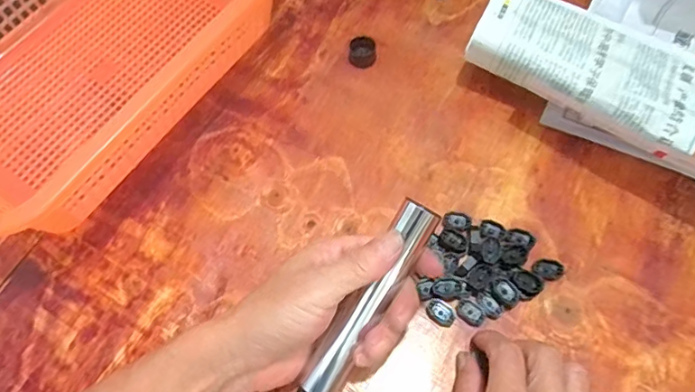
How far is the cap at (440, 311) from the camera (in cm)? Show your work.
Endpoints: (427, 303), (453, 322)
Real size ≈ 2.4 cm
Size in pixels = √((453 − 427)² + (322 − 303)²) = 32 px
Focal length ≈ 520 px
Depth = focal length × real size / size in pixels = 520 × 2.4 / 32 = 39.0 cm
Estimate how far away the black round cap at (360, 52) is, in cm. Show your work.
Endpoints: (362, 35), (362, 69)
Real size ≈ 3.1 cm
Size in pixels = 69 − 35 = 34 px
Depth = focal length × real size / size in pixels = 520 × 3.1 / 34 = 47.4 cm
